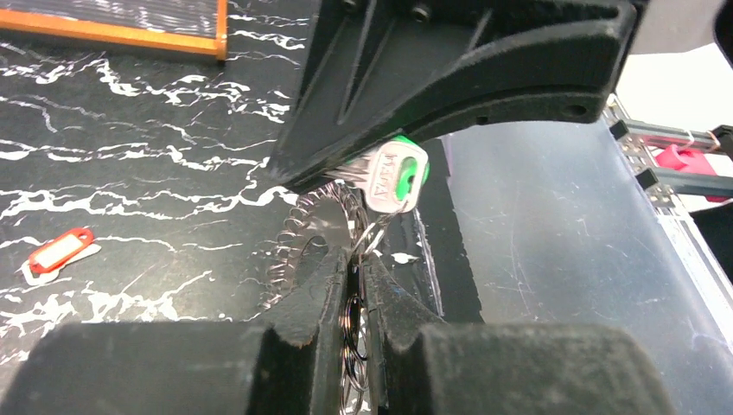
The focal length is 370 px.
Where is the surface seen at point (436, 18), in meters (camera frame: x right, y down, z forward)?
(0.026, -0.064, 0.123)

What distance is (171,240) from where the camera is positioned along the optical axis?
0.349 metres

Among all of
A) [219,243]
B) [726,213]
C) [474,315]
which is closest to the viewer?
[219,243]

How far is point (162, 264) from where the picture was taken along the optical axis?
337 millimetres

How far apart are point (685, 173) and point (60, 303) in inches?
36.26

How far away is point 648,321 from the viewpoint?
485 millimetres

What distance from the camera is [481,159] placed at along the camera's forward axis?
0.537 metres

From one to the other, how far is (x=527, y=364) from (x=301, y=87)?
0.428ft

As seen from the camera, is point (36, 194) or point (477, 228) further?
point (477, 228)

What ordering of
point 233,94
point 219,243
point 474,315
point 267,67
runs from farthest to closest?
point 267,67
point 233,94
point 474,315
point 219,243

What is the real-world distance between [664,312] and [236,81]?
64.4 cm

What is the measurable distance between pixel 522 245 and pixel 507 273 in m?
0.053

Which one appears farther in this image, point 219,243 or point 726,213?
point 726,213

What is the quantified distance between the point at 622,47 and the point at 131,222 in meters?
0.380

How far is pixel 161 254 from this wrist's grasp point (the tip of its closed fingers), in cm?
26.3

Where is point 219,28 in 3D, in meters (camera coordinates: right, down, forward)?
(-0.171, -0.221, 0.451)

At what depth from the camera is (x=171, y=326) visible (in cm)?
3.4

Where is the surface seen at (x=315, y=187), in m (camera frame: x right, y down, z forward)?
(-0.018, -0.010, 0.149)

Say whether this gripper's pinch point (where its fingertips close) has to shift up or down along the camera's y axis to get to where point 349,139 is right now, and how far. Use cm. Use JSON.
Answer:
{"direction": "up", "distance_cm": 4.2}

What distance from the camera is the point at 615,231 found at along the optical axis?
1.809ft

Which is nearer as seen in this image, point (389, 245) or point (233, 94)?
point (389, 245)

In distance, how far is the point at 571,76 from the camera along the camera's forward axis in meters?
0.107

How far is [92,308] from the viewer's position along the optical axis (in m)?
0.304

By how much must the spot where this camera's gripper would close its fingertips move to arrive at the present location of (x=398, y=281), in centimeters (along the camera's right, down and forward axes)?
(4.4, 5.8, 25.4)

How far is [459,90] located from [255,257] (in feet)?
0.965

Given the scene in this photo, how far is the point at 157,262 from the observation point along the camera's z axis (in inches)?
13.24

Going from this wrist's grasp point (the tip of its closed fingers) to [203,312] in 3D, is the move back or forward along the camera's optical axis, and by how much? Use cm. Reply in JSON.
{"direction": "forward", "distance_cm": 17.8}
